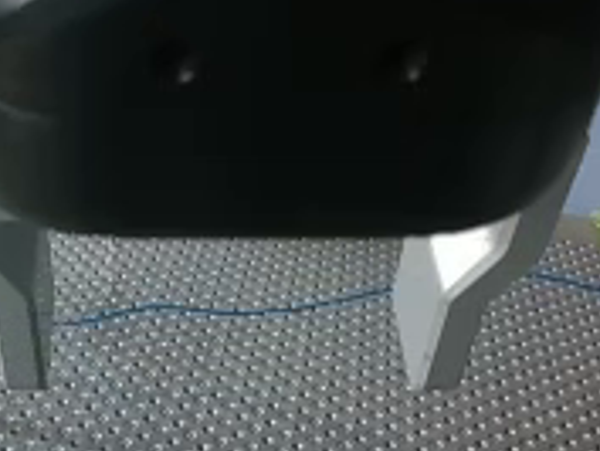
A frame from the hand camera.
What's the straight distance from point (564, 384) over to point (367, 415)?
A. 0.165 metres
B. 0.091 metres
A
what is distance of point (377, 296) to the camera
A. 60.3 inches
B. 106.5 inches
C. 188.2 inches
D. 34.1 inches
D
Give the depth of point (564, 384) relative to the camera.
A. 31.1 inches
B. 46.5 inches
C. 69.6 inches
A
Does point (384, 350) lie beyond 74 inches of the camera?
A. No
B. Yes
A
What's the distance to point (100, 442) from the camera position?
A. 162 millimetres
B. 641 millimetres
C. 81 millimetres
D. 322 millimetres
B
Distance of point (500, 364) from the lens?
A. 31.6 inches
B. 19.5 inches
A
